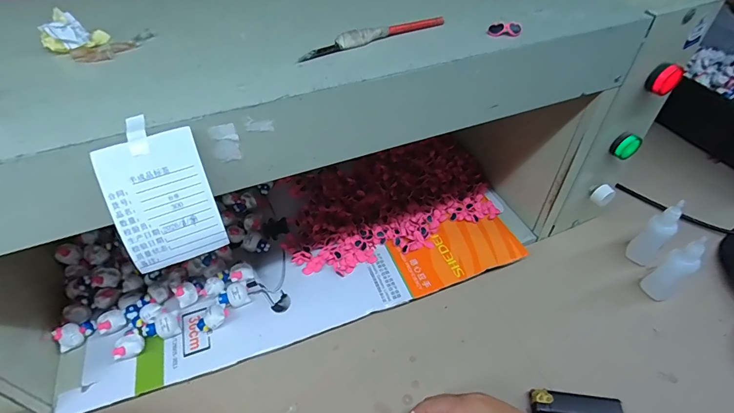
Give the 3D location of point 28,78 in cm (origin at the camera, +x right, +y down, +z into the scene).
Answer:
(-22.6, -8.5, 26.0)

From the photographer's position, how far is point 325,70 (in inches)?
10.25

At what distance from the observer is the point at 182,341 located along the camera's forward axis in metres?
0.410

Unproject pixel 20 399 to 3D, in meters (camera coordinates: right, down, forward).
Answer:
(-0.298, 0.166, 0.336)

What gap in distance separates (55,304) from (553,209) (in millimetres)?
573

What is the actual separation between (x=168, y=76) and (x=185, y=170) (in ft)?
0.265

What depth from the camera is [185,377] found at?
15.24 inches

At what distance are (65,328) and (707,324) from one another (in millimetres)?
699

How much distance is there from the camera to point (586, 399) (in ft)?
1.226

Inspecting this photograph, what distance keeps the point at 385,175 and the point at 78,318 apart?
400 mm

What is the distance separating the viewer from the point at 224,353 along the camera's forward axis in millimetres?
403

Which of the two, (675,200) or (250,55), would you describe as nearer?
(250,55)

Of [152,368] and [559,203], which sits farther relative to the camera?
[559,203]

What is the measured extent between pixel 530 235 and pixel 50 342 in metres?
0.557

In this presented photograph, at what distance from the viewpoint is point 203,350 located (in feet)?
1.330

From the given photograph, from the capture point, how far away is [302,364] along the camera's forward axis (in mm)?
403

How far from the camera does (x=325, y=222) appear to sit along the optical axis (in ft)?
1.670

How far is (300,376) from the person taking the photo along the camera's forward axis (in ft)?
1.297

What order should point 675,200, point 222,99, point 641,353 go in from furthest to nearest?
1. point 675,200
2. point 641,353
3. point 222,99

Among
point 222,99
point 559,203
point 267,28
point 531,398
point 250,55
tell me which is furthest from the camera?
point 559,203

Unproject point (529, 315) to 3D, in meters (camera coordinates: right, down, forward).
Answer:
(0.190, 0.127, 0.456)

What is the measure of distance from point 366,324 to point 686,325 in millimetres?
361

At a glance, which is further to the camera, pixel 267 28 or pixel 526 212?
pixel 526 212
